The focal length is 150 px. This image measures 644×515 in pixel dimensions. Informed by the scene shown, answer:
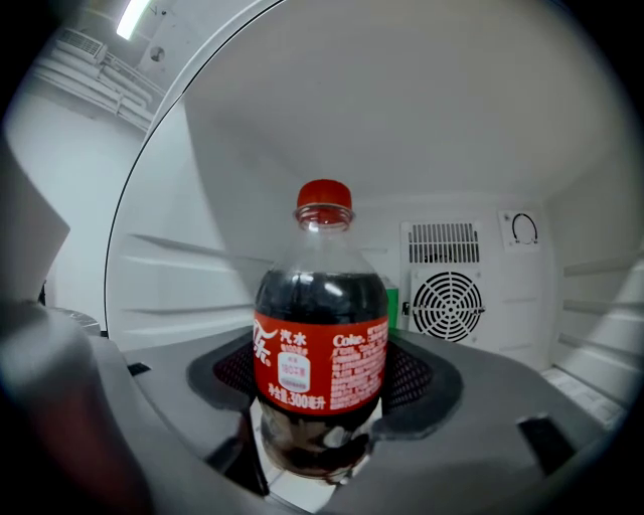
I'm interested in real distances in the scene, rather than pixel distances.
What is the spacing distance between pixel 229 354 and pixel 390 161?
0.175 metres

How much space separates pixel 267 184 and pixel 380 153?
100 mm

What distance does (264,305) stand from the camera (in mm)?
72

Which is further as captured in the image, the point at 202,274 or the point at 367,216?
the point at 367,216

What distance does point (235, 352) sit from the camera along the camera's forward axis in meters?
0.064

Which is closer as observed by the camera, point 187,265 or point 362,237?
point 187,265

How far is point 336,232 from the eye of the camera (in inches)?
3.64

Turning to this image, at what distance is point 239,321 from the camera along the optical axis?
0.106 meters

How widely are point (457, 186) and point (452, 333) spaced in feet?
0.529

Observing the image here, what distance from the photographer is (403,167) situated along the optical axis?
11.8 centimetres

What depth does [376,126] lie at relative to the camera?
81 millimetres

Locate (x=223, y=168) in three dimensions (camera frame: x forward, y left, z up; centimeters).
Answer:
(9.1, 7.2, 6.3)

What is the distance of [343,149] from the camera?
105 mm

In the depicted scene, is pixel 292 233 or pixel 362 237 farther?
pixel 362 237

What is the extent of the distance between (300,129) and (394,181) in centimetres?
10.6

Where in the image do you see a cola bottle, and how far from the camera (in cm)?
[320,333], 6.0 cm

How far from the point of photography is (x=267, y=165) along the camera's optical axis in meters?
0.119

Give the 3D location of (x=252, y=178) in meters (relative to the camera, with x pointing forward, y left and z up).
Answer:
(0.112, 0.059, 0.063)
